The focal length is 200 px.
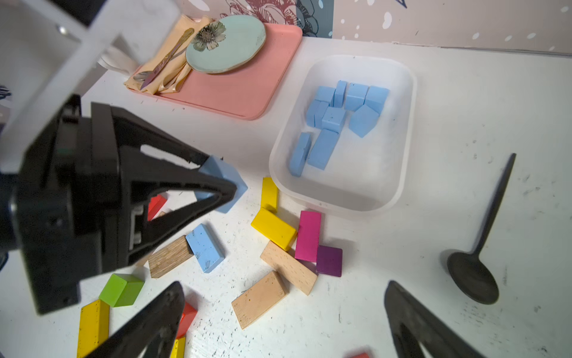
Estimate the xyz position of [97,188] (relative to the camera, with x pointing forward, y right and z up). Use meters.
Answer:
(0.083, -0.078, -0.005)

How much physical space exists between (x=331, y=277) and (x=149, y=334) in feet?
0.735

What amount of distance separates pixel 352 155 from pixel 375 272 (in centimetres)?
15.9

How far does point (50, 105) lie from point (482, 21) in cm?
58.3

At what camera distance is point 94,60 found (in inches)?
3.05

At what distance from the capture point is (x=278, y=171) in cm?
27.7

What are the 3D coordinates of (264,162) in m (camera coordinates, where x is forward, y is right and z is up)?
(0.346, -0.034, 0.023)

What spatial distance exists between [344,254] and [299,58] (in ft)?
1.259

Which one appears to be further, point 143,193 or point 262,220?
point 262,220

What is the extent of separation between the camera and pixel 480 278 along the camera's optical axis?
0.218m

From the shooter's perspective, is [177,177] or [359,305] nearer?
[177,177]

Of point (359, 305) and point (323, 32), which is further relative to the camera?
point (323, 32)

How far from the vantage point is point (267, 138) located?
1.202 ft

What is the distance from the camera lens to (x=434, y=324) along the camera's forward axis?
6.8 cm

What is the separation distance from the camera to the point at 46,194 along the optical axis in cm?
6.9

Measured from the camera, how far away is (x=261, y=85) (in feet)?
1.385

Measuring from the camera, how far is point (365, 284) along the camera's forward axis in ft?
0.810

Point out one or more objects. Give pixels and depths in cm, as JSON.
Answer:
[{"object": "brown block", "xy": [168, 257], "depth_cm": 28.6}]
